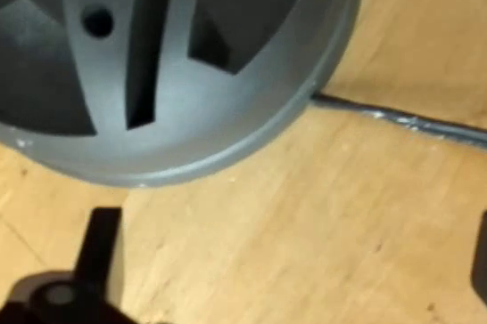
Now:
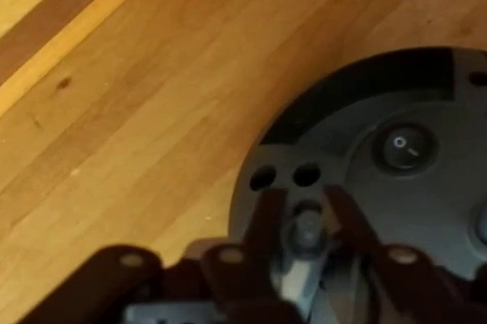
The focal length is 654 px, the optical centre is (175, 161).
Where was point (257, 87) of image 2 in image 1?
out of view
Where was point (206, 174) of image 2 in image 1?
out of view
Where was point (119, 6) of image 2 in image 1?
out of view
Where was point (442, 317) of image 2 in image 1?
on the gripper
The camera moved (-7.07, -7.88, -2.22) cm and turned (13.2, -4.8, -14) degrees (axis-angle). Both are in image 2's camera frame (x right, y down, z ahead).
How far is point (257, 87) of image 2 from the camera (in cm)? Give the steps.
Match in image 1: out of view, so can't triangulate
Estimated depth ≈ 35.8 cm
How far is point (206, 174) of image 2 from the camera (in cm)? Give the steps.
Match in image 1: out of view, so can't triangulate
Estimated depth ≈ 34.5 cm
